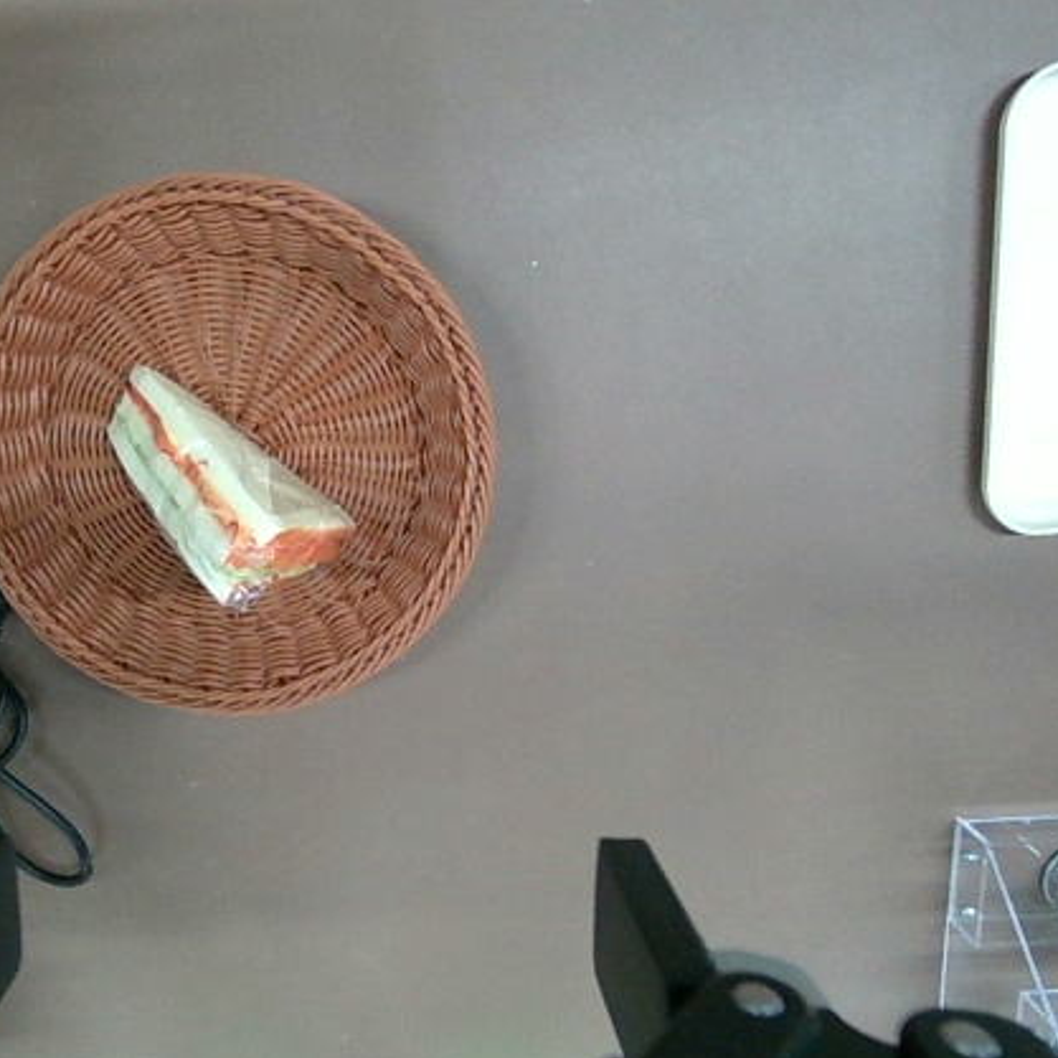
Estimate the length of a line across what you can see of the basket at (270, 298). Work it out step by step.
True size: about 29.1 cm
Opposite edges: (224, 176), (224, 711)
Apparent size = 711 - 176 = 535 px
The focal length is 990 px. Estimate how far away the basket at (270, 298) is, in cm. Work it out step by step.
Depth = focal length * true size / apparent size = 990 * 29.1 / 535 = 53.8 cm
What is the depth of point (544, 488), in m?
0.592
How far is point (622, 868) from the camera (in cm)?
13.5
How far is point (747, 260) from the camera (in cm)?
56.3
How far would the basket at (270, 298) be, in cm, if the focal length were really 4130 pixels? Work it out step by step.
Depth = focal length * true size / apparent size = 4130 * 29.1 / 535 = 224.6 cm
